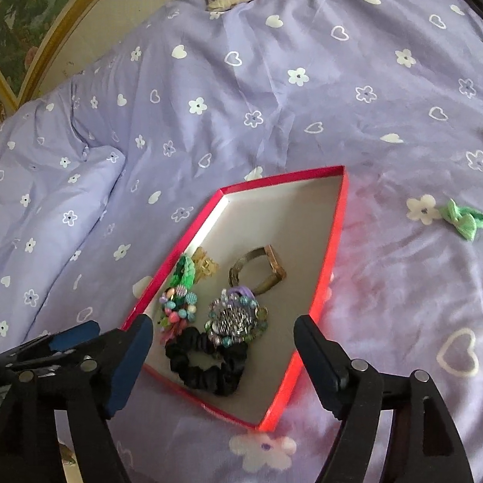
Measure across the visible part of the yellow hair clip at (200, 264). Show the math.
True size ~ 3.5 cm
Edges: (194, 251), (207, 277)
Apparent size = sqrt((207 - 194)**2 + (277 - 251)**2) = 29 px
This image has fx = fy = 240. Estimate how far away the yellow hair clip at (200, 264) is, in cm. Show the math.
Depth = focal length * true size / apparent size = 240 * 3.5 / 29 = 29.0 cm
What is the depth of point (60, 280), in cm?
51.5
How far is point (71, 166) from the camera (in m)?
0.740
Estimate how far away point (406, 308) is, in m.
0.138
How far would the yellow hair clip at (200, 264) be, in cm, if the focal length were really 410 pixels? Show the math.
Depth = focal length * true size / apparent size = 410 * 3.5 / 29 = 49.5 cm
